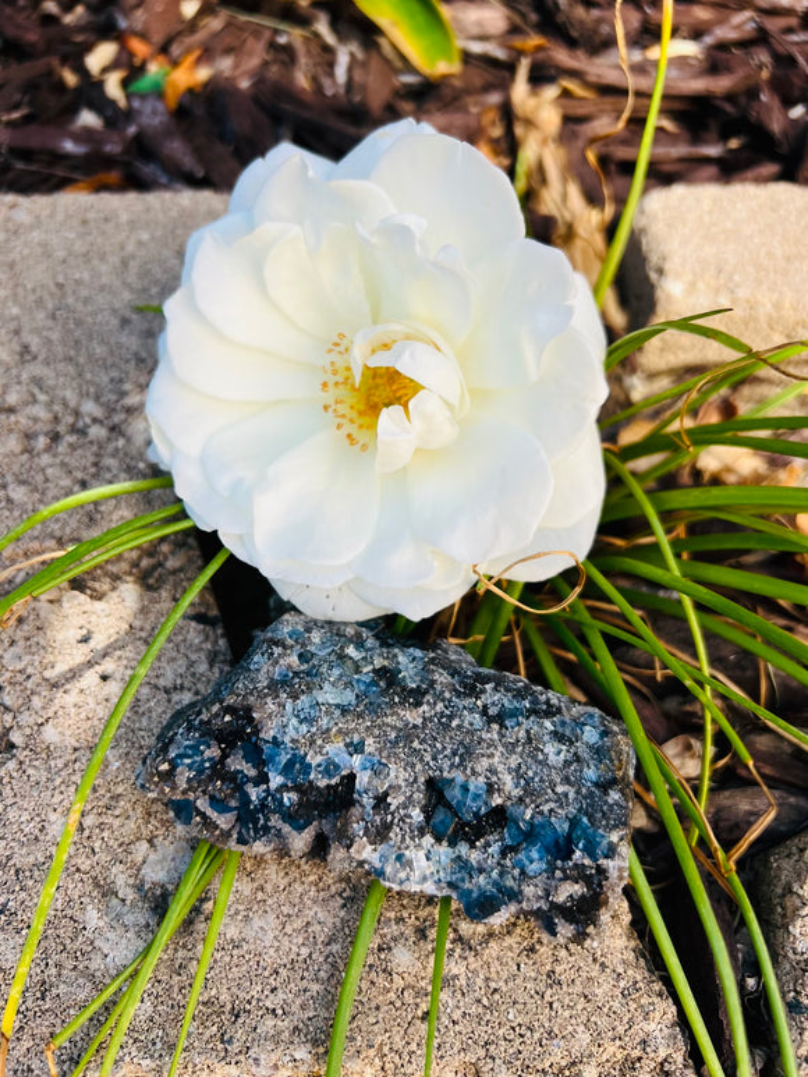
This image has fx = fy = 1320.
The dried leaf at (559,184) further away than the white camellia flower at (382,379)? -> Yes.
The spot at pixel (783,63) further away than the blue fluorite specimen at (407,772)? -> Yes.
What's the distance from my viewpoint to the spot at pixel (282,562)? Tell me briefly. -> About 9.4 inches.
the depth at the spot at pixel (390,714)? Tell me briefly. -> Depth: 9.4 inches.
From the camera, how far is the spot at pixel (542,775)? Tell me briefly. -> About 9.3 inches from the camera.
